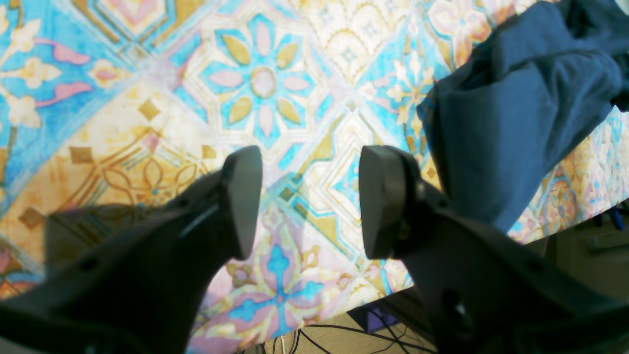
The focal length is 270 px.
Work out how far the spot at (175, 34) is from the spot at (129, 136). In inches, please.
2.2

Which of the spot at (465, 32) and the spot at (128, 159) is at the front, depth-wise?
spot at (128, 159)

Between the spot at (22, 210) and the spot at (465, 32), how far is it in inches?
12.5

